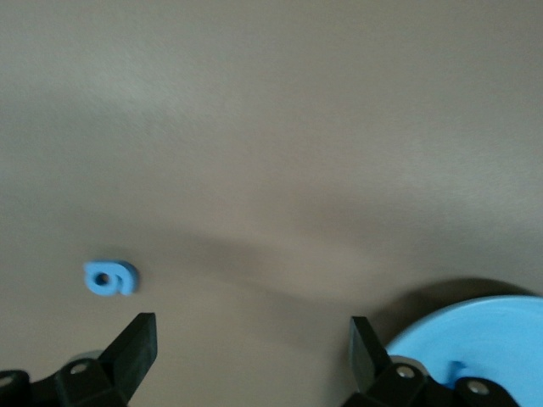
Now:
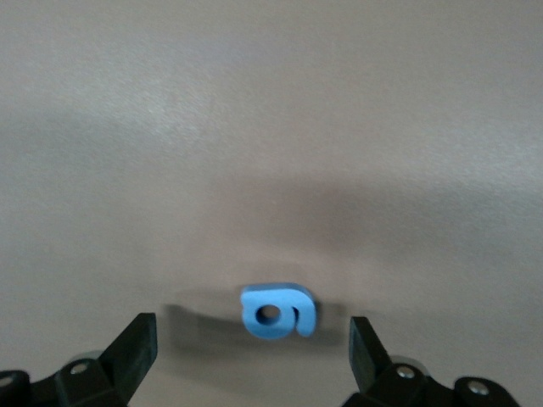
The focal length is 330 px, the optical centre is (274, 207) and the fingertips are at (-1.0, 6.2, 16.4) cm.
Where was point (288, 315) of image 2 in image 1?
[114, 280]
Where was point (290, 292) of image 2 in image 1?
[116, 265]
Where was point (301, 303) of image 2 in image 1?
[122, 273]
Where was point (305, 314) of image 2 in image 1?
[125, 280]
